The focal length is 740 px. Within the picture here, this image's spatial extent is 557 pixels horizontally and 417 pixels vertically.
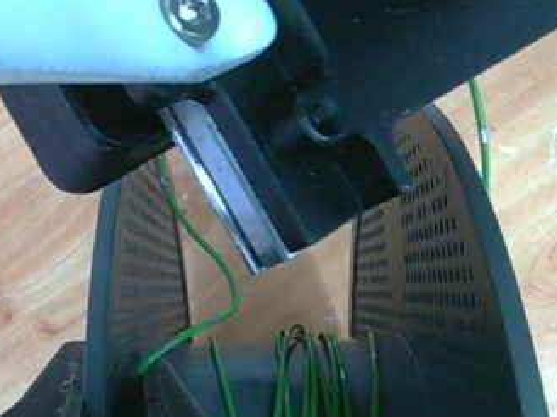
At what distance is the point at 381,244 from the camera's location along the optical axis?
18.3 cm

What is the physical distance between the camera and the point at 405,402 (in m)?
0.159

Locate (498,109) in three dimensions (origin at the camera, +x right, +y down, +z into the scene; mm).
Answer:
(85, -39, 322)

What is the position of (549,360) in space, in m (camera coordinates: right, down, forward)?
(0.100, 0.059, 0.301)

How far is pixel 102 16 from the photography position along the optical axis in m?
0.066

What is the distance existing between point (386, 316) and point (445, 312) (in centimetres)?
2.8

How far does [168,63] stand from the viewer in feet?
0.231

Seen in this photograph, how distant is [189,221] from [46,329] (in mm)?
76

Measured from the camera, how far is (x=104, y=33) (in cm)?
6.6

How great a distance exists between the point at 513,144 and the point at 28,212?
0.201 meters

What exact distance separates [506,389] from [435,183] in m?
0.049

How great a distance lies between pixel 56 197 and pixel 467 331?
215mm

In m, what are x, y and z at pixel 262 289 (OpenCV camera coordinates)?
(-0.008, 0.033, 0.304)

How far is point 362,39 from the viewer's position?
0.078 meters

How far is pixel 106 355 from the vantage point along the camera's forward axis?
114 millimetres

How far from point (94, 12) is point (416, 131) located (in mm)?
115

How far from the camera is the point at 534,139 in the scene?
1.050ft

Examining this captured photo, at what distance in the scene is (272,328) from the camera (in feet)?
0.986
